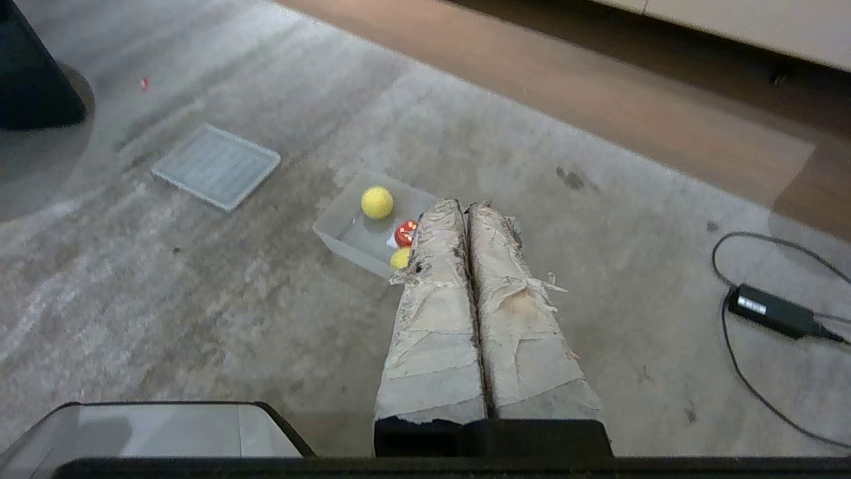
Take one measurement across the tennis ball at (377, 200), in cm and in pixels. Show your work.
Actual size ≈ 6.8 cm
Edge pixels: (377, 185), (377, 219)
Size in pixels = 219 - 185 = 34 px
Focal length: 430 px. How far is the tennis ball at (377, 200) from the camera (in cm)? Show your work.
Depth = focal length * actual size / size in pixels = 430 * 6.8 / 34 = 86.0 cm
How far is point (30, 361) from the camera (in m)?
0.775
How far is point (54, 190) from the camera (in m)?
1.019
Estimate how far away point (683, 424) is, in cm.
65.1
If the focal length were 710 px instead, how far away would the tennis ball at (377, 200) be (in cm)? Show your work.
Depth = focal length * actual size / size in pixels = 710 * 6.8 / 34 = 142.0 cm
